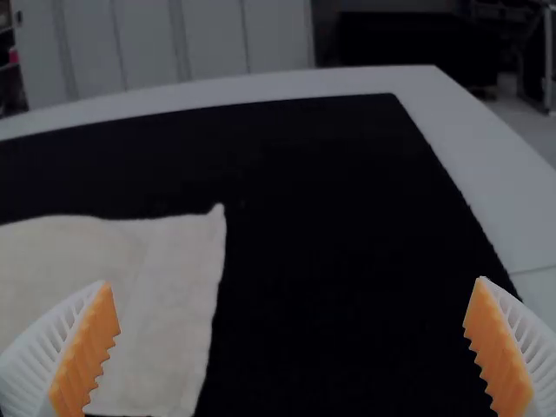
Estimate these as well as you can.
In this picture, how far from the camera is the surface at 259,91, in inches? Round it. about 37 inches
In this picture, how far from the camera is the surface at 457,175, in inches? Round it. about 23 inches
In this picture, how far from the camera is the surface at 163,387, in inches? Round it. about 13 inches
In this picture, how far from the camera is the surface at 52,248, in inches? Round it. about 19 inches
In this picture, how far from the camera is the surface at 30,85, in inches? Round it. about 121 inches
